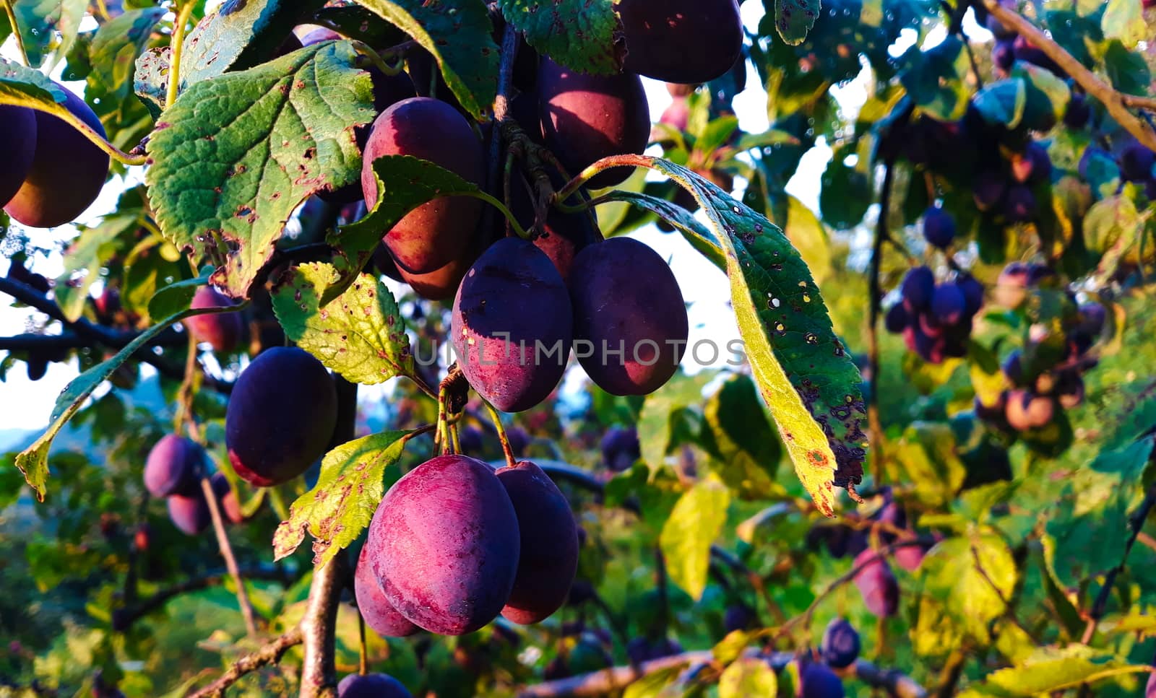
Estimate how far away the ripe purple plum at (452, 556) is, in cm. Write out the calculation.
Edges: (444, 455), (446, 635)
Real span ~ 4.0 cm
Apparent span = sqrt((446 - 444)**2 + (635 - 455)**2) = 180 px
Focal length ~ 1470 px
Distance from the camera = focal length * real span / apparent span = 1470 * 4.0 / 180 = 32.7 cm
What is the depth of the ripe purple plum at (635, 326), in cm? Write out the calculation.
Edges: (627, 237), (627, 396)
Real span ~ 3.6 cm
Apparent span = 396 - 237 = 159 px
Distance from the camera = focal length * real span / apparent span = 1470 * 3.6 / 159 = 33.3 cm
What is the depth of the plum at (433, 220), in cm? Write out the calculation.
Edges: (422, 97), (422, 274)
Real span ~ 3.9 cm
Apparent span = 274 - 97 = 177 px
Distance from the camera = focal length * real span / apparent span = 1470 * 3.9 / 177 = 32.4 cm
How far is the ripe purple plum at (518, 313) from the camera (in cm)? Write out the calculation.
Edges: (511, 236), (511, 412)
Real span ~ 3.8 cm
Apparent span = 412 - 236 = 176 px
Distance from the camera = focal length * real span / apparent span = 1470 * 3.8 / 176 = 31.7 cm
